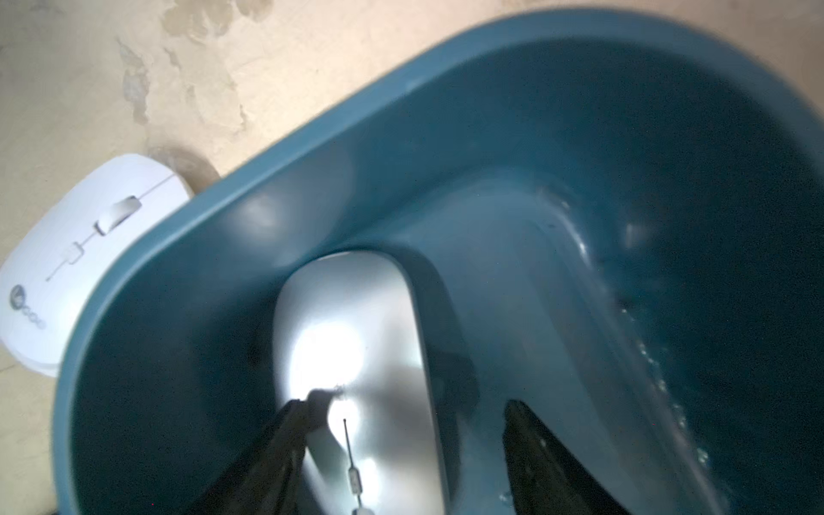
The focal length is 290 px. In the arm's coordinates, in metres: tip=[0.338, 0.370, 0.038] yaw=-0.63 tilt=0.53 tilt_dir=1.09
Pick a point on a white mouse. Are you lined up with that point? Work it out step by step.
White mouse: pixel (133, 192)
Going straight down, the gripper lands at: (409, 420)
Error right in the picture: about -0.112 m
Error up in the picture: about 0.074 m
Picture right, in the arm's axes = (cos(yaw), sin(yaw)) = (cos(-0.63), sin(-0.63)) = (0.808, -0.589)
Picture up, in the arm's axes = (-sin(yaw), cos(yaw)) = (0.589, 0.808)
Move = error right * picture right + error up * picture up = -0.112 * (0.808, -0.589) + 0.074 * (0.589, 0.808) = (-0.047, 0.126) m
Target = tip + move = (0.338, 0.370) + (-0.047, 0.126) = (0.291, 0.496) m
Distance to move = sqrt((-0.047)^2 + 0.126^2) = 0.134 m
Lined up (within 0.02 m)? 0.134 >= 0.02, so no
